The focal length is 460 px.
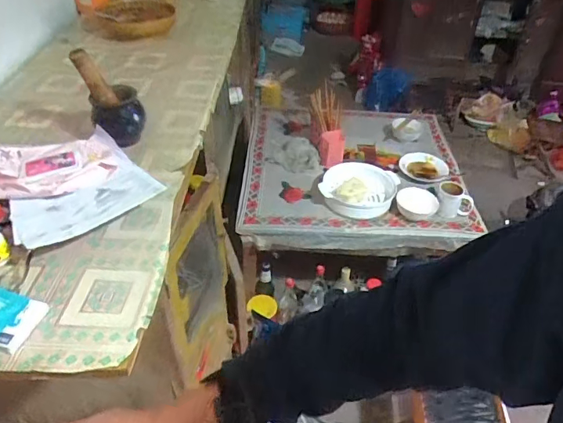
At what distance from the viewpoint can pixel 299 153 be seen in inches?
63.27

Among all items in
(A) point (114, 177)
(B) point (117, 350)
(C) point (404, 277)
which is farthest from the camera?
(A) point (114, 177)

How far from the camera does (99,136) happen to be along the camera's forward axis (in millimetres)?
890

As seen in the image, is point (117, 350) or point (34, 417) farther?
point (34, 417)

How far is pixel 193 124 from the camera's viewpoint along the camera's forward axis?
3.304 feet

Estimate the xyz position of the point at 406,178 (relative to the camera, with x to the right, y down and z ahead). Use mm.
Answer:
(436, -116, 1575)

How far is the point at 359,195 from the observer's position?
146.6 cm

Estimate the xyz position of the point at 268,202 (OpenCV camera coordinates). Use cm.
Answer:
(-4.1, -2.8, 146.9)

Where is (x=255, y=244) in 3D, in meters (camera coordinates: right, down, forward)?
(-0.080, 0.105, 1.441)

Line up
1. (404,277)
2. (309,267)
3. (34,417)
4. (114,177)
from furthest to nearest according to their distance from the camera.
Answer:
(309,267) > (34,417) > (114,177) > (404,277)

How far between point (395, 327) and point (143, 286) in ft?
1.335

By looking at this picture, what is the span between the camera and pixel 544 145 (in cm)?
254.5

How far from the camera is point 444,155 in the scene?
1709 millimetres

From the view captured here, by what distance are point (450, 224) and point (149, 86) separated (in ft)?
3.142

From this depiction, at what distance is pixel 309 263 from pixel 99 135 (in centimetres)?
91.3

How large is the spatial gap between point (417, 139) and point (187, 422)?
1599mm

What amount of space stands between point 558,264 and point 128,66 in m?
1.268

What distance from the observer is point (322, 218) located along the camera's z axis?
55.55 inches

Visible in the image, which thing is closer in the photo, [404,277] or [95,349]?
[404,277]

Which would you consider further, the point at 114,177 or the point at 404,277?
the point at 114,177

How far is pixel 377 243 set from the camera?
1.401 metres

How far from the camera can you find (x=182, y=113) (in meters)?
1.036

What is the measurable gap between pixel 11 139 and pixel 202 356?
0.631 meters
